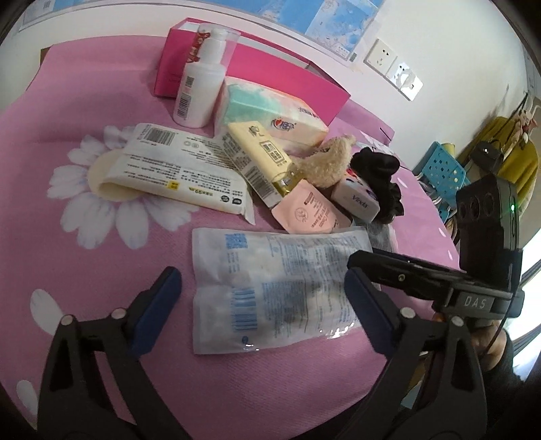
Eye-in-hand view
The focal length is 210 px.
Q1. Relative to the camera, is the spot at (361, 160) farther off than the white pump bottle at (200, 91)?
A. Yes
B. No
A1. A

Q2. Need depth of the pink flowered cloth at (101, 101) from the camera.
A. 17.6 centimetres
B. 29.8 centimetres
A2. A

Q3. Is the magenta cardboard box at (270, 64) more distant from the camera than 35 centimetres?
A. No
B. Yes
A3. A

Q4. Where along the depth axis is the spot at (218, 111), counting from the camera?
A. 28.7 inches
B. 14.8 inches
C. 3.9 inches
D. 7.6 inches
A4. D

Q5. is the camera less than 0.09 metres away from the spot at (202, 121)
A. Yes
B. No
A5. B

